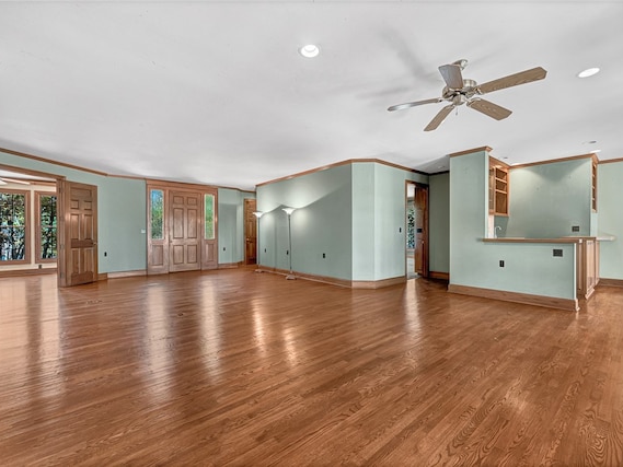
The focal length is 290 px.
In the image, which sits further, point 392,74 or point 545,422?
point 392,74

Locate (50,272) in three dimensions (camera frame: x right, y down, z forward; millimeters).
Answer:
(-7280, 1106, 8462)

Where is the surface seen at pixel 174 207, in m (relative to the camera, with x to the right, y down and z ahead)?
(-3.87, -0.75, 8.44)

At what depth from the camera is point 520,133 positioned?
4155 millimetres

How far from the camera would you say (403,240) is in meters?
6.24

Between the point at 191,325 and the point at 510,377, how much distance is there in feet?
10.8

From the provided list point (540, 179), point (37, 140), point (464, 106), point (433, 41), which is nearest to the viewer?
point (433, 41)

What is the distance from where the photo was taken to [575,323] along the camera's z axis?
3.43 m

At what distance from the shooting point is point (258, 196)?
8808 mm

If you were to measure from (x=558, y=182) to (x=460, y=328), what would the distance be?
448 centimetres

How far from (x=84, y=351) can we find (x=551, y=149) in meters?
7.14

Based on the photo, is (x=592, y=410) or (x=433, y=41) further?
(x=433, y=41)

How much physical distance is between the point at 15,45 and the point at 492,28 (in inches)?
140

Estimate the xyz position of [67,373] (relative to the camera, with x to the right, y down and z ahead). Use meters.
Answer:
(-1.95, 1.12, 2.41)

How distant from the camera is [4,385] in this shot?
7.37ft

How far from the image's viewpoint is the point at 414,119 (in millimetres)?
3639

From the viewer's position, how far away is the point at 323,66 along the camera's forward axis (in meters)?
2.52

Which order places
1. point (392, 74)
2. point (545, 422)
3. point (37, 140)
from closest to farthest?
point (545, 422)
point (392, 74)
point (37, 140)

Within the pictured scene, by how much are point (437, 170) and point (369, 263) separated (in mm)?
2752

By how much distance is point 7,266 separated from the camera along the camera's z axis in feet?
26.2

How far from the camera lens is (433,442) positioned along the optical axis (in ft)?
5.00

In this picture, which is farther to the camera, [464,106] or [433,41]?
[464,106]

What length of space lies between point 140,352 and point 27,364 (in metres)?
0.84
